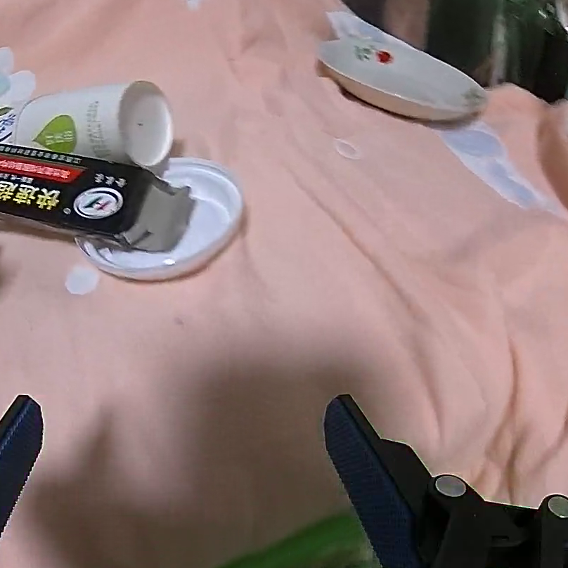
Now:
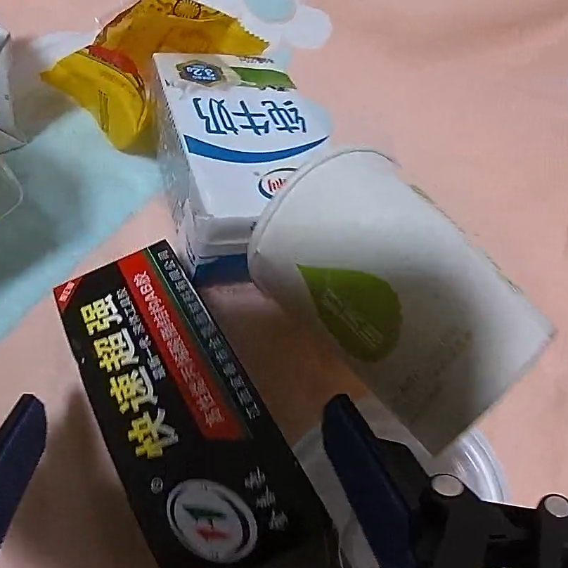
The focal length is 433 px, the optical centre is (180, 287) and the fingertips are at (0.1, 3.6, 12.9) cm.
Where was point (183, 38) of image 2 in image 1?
out of view
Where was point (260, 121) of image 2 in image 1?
out of view
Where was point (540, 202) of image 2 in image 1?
[202, 66]
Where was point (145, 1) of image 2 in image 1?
out of view
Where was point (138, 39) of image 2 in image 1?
out of view
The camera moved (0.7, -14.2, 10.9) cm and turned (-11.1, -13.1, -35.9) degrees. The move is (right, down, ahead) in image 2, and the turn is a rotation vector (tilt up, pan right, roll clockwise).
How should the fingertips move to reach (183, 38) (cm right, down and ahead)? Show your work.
Same point in image 1: out of view, so can't triangulate
Depth ~ 17.7 cm
Right of the camera ~ 0.1 cm
Down from the camera ~ -11.6 cm
From the fingertips = (right, down, depth) - fingertips = (0.1, -11.6, 17.7) - (0.1, 3.6, 12.9) = (0.0, -15.2, 4.8) cm
Between the fingers? no
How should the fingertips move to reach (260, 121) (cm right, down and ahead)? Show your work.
Same point in image 1: out of view, so can't triangulate
Depth ~ 16.1 cm
Right of the camera ~ 3.2 cm
Down from the camera ~ -6.6 cm
From the fingertips = (right, down, depth) - fingertips = (3.2, -6.6, 16.1) - (0.1, 3.6, 12.9) = (3.1, -10.2, 3.2) cm
Between the fingers? no
